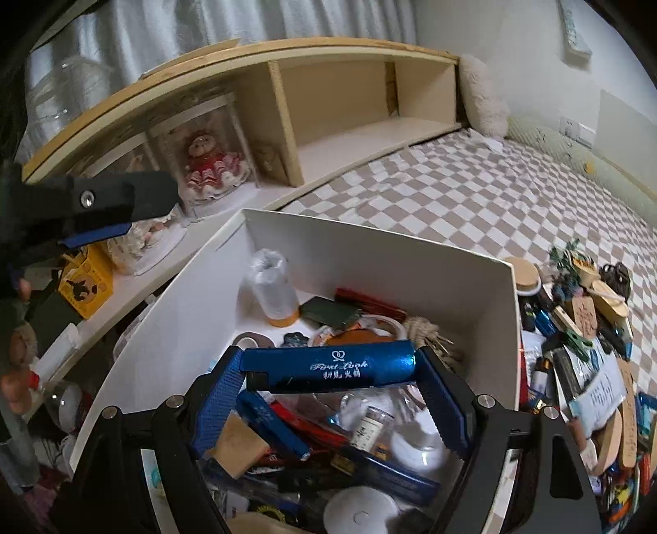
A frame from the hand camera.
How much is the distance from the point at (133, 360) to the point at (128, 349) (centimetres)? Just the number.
1.2
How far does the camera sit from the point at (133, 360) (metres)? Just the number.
0.152
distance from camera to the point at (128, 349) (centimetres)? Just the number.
14.7
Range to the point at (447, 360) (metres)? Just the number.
0.210
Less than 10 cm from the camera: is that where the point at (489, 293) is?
no
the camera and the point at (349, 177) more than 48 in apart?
no
